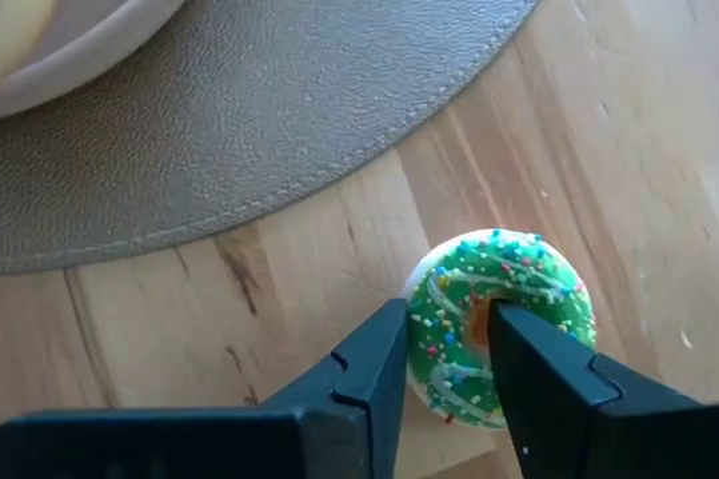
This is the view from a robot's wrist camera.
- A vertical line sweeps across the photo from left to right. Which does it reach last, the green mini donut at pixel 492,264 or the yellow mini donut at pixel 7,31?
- the green mini donut
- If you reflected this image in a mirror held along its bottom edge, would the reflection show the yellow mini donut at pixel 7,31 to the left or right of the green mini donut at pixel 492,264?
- left
